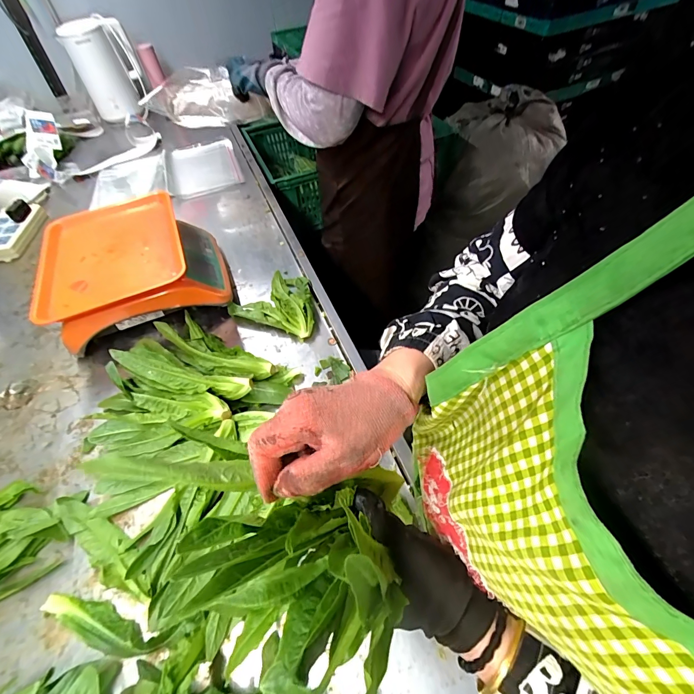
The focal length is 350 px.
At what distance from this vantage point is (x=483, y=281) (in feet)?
1.138

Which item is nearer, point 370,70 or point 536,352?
point 536,352

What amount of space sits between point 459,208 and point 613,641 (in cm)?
120.7

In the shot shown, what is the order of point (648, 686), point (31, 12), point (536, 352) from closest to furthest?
point (648, 686) < point (536, 352) < point (31, 12)

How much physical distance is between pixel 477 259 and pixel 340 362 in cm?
29.2

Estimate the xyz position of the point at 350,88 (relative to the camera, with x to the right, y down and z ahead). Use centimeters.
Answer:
(0.5, -39.5, 53.7)

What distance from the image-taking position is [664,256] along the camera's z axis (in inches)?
5.89

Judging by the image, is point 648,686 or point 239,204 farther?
point 239,204

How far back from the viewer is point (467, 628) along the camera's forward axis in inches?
10.04

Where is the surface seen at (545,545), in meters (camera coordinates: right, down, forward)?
(0.095, 0.095, 0.168)

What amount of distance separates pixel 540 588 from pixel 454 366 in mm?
125

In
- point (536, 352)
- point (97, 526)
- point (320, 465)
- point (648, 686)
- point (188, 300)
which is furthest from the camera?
point (188, 300)

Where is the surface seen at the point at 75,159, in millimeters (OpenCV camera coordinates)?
(-816, -565, 1060)

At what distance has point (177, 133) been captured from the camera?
1.055 m

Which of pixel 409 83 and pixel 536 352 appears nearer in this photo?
pixel 536 352

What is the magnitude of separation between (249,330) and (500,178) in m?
0.899

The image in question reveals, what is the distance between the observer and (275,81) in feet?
2.132

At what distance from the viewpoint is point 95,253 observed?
24.16 inches

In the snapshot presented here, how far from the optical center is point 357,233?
0.814m

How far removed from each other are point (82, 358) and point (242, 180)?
0.582 metres

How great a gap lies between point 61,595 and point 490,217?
1.410 metres

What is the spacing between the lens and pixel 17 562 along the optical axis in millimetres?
428

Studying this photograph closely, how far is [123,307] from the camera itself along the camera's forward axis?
57.9cm
